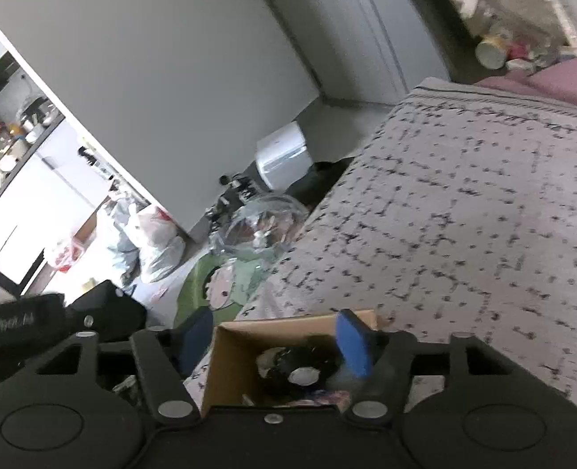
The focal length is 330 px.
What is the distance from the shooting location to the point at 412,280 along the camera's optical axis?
0.330 meters

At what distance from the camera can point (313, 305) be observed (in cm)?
36.8

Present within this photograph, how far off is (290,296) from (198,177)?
3.303ft

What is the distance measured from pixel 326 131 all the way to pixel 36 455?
1493mm

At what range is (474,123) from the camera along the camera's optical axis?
0.392 m

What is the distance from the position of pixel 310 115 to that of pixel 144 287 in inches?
43.35

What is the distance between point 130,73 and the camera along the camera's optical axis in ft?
3.165

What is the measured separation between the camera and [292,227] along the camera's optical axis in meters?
1.087

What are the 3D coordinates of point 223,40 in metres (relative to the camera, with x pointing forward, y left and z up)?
(1.131, 0.250, 0.769)

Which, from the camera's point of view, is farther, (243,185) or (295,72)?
(295,72)

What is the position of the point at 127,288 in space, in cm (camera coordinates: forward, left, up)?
(139.8, 74.6, -25.1)

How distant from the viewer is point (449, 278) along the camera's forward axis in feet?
1.015

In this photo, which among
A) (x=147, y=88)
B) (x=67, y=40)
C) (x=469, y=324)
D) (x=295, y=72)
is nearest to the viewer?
(x=469, y=324)

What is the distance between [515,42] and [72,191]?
2457 mm

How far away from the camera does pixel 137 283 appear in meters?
1.383

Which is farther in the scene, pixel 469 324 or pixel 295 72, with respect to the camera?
pixel 295 72

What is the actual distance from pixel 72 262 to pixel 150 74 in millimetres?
1519

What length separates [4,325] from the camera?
9.3 cm

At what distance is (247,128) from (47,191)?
1572 mm

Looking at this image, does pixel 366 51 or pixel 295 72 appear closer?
pixel 366 51

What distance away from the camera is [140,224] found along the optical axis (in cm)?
119.6

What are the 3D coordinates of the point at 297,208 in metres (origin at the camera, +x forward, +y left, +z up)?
(1.111, -0.031, 0.088)

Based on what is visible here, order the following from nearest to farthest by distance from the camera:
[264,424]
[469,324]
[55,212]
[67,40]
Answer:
1. [264,424]
2. [469,324]
3. [67,40]
4. [55,212]
